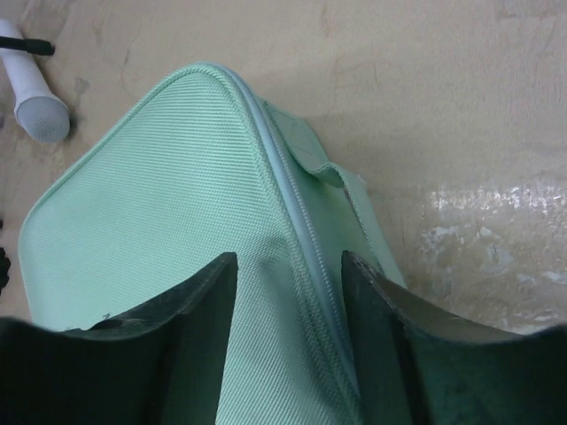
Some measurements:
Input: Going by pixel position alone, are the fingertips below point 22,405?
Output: no
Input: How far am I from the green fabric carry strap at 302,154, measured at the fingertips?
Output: 5.4 cm
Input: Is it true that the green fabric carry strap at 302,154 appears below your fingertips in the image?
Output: no
